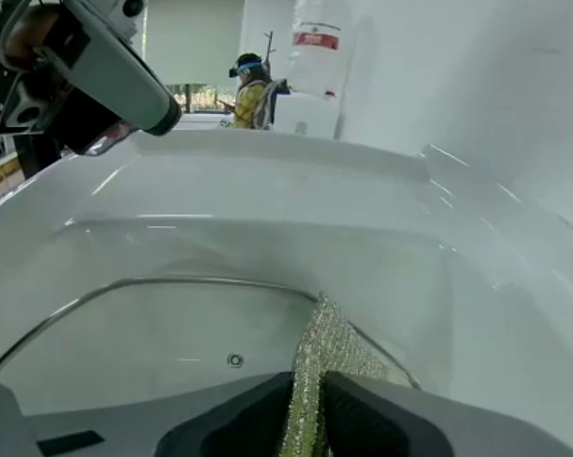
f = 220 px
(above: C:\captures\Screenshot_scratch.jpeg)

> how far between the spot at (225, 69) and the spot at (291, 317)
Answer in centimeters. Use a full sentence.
Going straight from the spot at (225, 69) to the spot at (291, 317) covers 432.0 centimeters.
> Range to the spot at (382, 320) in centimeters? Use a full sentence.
The photo places the spot at (382, 320) at a depth of 17.6 centimeters.
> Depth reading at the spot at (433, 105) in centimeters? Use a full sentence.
The z-distance from the camera to the spot at (433, 105) is 36.7 centimeters.
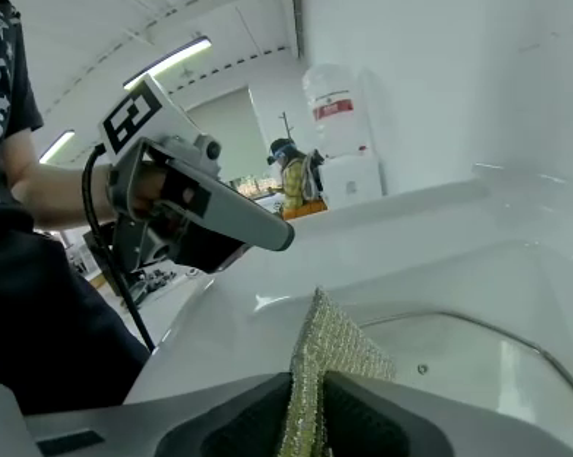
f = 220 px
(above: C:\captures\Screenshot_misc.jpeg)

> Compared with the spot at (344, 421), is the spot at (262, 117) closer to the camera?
No.
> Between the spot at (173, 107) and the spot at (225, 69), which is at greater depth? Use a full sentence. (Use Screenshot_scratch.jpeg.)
Of the spot at (173, 107) and the spot at (225, 69), the one sitting further away is the spot at (225, 69).
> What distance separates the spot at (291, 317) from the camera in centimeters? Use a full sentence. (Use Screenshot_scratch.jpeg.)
Relative to the camera, the spot at (291, 317) sits at a depth of 15.2 centimeters.
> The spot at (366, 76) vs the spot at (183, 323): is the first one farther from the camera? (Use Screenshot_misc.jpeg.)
Yes.
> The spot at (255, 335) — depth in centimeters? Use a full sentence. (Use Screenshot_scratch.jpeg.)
The z-distance from the camera to the spot at (255, 335) is 13.7 centimeters.
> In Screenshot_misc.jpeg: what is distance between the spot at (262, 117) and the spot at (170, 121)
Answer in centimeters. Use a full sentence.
A string stretched from the spot at (262, 117) to the spot at (170, 121) would measure 424.6 centimeters.
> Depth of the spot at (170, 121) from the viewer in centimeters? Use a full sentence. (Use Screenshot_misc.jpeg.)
The range from the camera to the spot at (170, 121) is 16.7 centimeters.
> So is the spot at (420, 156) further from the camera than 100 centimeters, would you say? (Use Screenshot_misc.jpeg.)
No.
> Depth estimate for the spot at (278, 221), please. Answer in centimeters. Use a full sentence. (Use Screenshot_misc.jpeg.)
In camera coordinates, the spot at (278, 221) has a depth of 17.1 centimeters.
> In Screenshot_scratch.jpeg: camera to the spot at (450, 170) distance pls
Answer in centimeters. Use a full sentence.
The spot at (450, 170) has a depth from the camera of 28.6 centimeters.
